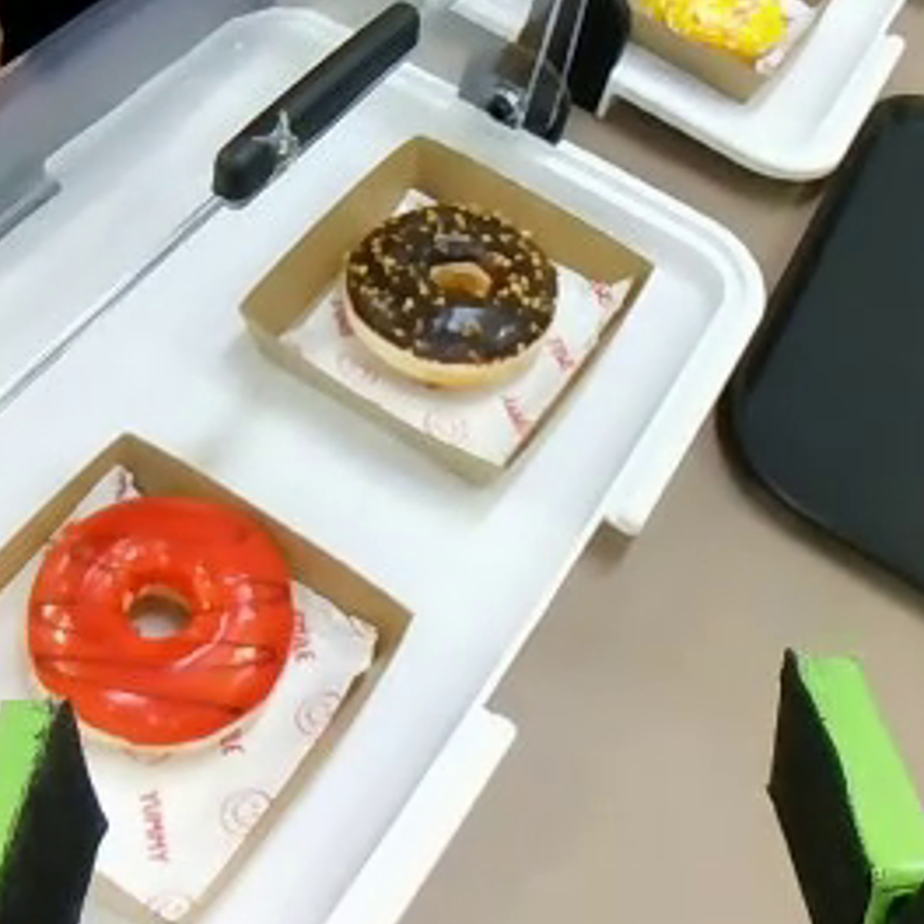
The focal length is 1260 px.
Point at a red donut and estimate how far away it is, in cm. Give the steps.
Position in the image: (194, 554)
Opposite edges: (29, 623), (292, 623)
Span in pixels = 292 - 29 = 263 px
Actual span ≈ 9.1 cm
Distance from the camera = focal length × actual span / span in pixels = 1260 × 9.1 / 263 = 43.6 cm
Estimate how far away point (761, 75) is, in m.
0.667
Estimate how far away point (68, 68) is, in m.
0.395
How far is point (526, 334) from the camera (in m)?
0.527
